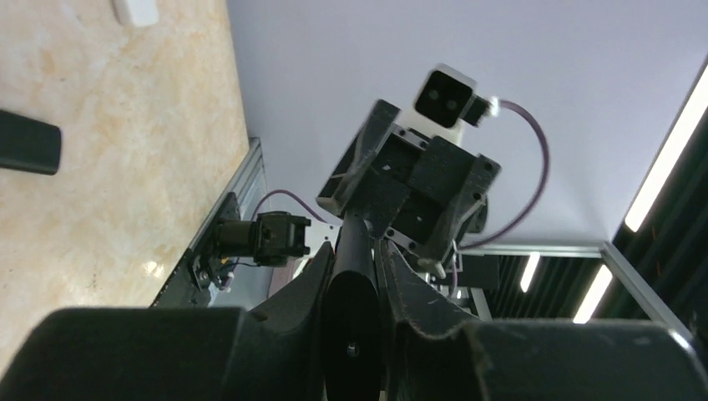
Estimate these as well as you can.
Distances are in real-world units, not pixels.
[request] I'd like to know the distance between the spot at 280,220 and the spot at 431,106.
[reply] Just about 35.2 centimeters.
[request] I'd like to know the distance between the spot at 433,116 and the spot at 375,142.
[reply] Just about 7.8 centimeters.
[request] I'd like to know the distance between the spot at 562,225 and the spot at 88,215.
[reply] Just about 102.7 centimeters.
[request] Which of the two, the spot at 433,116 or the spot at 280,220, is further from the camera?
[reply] The spot at 280,220 is more distant.
